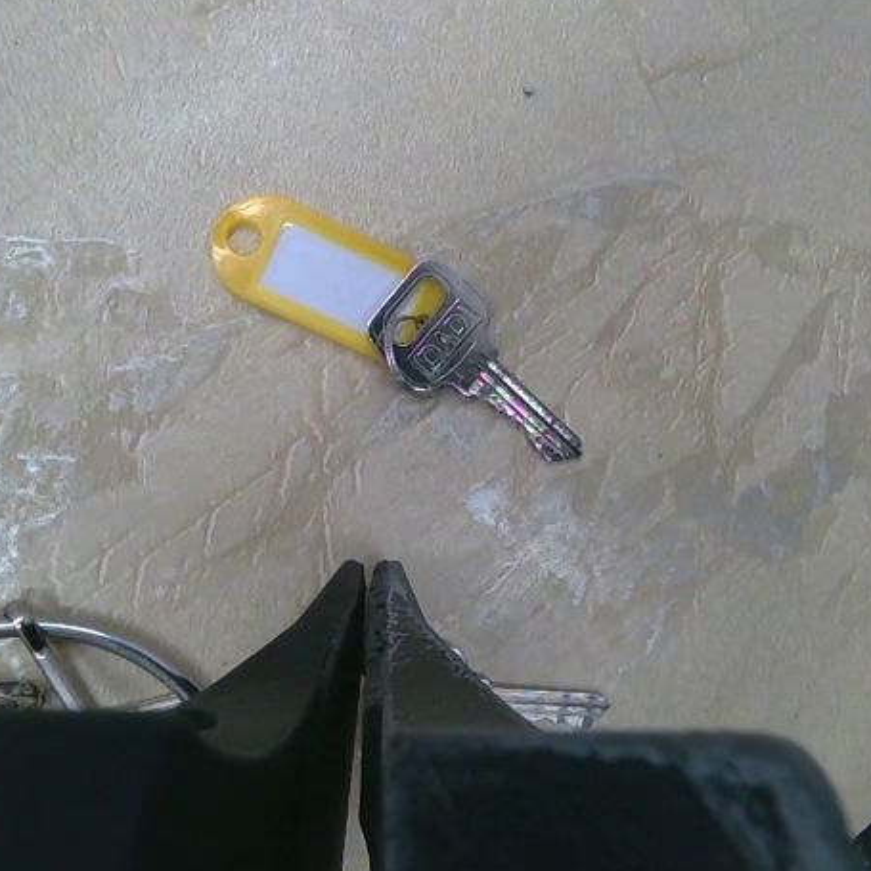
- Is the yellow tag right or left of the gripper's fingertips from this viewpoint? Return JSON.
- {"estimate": "left"}
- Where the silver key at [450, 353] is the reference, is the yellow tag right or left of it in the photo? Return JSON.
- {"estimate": "left"}
